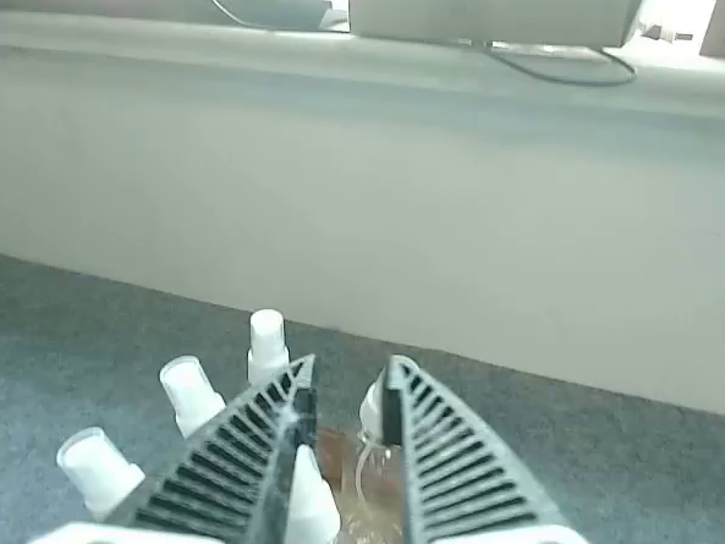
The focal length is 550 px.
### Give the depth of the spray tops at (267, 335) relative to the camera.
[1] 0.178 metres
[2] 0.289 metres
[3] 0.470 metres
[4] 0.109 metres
2

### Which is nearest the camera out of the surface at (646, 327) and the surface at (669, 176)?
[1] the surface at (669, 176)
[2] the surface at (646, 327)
1

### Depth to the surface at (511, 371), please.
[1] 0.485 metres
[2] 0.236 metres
1

